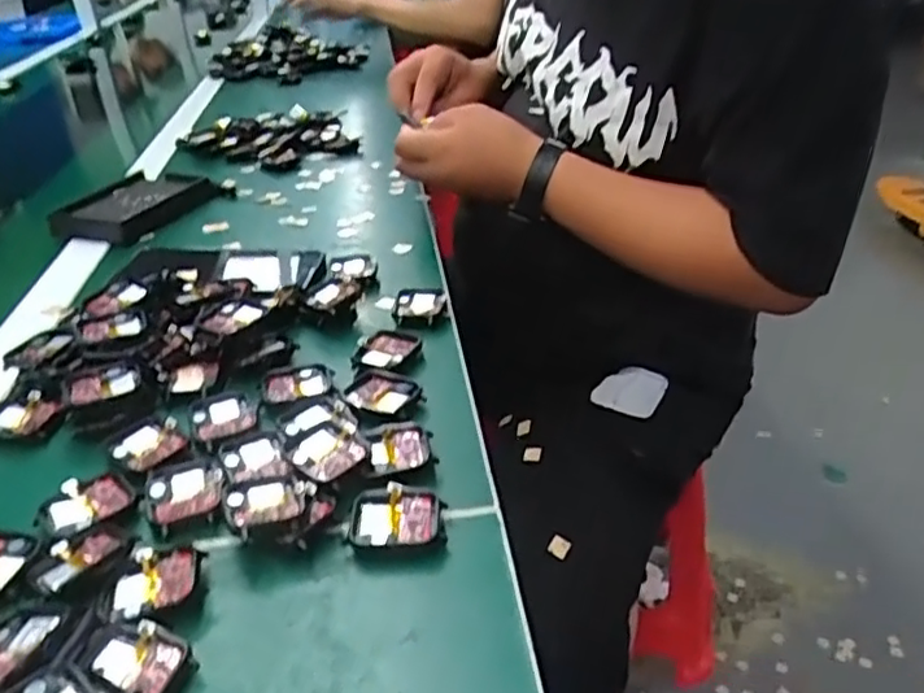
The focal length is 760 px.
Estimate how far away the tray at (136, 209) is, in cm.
77.0
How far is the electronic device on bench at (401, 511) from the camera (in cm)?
36.8
